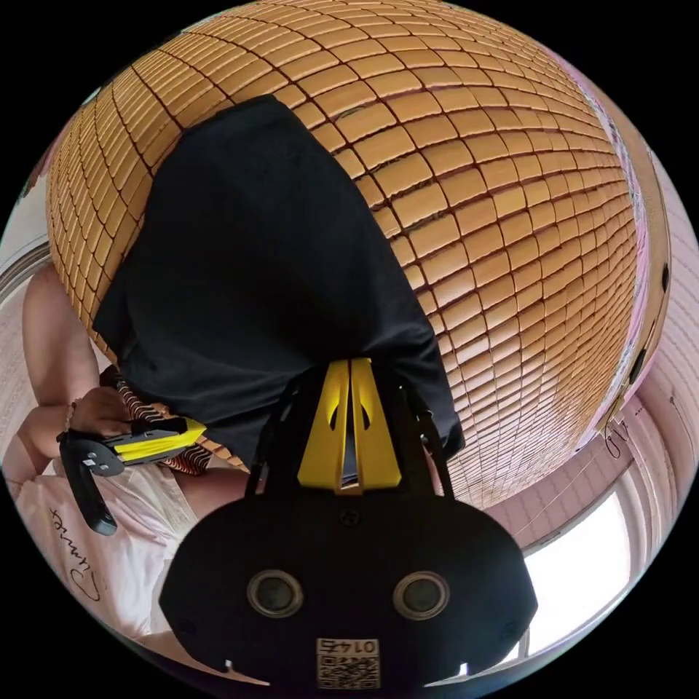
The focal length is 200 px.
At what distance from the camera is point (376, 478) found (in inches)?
2.33
